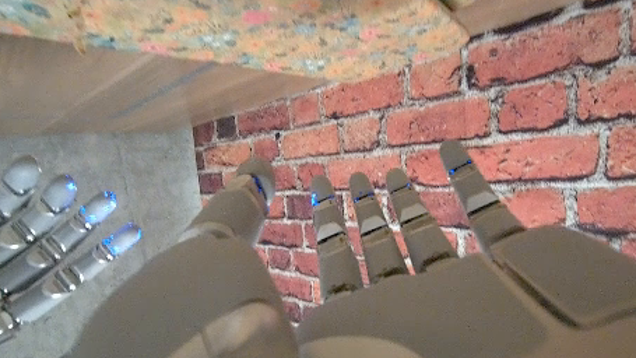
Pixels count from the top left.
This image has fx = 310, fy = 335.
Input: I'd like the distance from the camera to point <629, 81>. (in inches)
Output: About 14.3 in.
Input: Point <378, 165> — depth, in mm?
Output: About 600 mm.
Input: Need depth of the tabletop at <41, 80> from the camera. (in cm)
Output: About 43.5 cm.
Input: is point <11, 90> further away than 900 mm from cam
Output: No.
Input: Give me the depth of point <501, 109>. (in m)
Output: About 0.455 m.
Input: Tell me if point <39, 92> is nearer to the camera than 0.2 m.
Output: No.
